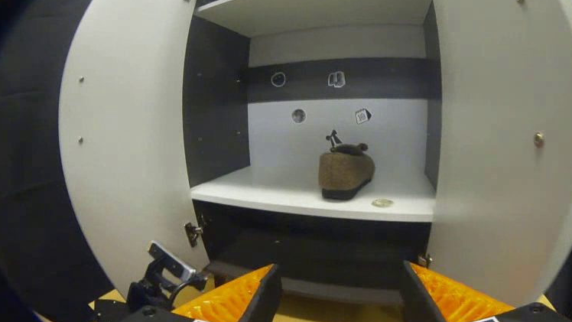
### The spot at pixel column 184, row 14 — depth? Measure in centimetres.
roughly 39.8 centimeters

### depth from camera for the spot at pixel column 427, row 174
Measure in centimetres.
roughly 50.1 centimeters

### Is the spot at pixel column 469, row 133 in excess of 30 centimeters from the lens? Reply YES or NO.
NO

